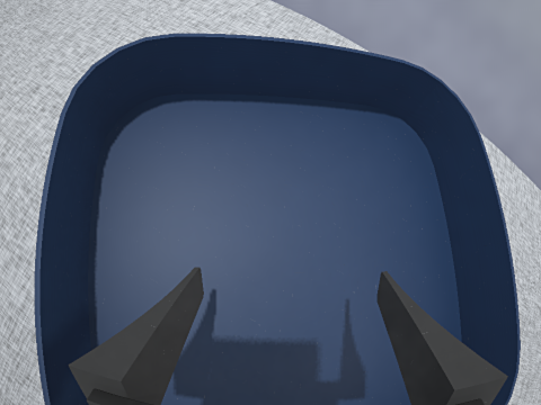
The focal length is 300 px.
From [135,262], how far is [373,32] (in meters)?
0.582

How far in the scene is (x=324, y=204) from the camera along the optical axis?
0.748ft

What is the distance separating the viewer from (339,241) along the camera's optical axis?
8.70 inches

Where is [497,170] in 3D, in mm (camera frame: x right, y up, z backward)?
(273, 39, -288)

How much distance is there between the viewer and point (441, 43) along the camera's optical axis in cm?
44.7

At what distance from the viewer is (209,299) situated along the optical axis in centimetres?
19.2

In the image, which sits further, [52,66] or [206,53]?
[52,66]

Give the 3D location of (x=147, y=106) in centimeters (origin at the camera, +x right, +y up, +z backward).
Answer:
(-10.3, 8.0, -22.7)

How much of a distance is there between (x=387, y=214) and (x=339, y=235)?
49 millimetres

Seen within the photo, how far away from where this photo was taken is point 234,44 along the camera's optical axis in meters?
0.189

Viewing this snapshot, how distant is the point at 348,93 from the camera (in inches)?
9.88

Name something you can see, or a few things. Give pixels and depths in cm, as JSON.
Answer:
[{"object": "bin", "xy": [268, 218], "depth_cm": 21.7}]

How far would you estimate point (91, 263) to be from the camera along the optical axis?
0.183 metres

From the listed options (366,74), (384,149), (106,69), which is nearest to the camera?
(106,69)

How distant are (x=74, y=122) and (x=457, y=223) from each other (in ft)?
1.011

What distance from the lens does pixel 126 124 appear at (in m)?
0.219

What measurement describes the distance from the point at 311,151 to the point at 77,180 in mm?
178

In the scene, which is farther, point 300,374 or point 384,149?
point 384,149
